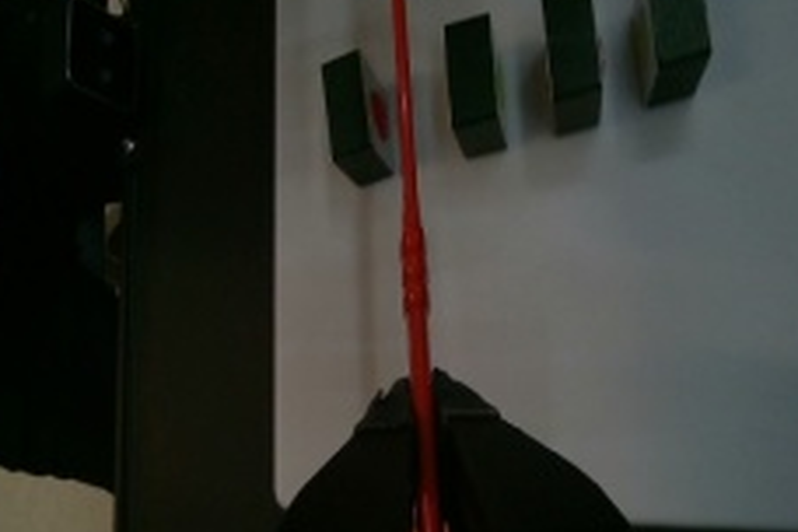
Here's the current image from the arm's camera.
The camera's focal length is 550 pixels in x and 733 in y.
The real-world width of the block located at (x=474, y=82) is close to 2 cm.
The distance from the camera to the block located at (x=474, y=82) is 24 cm.
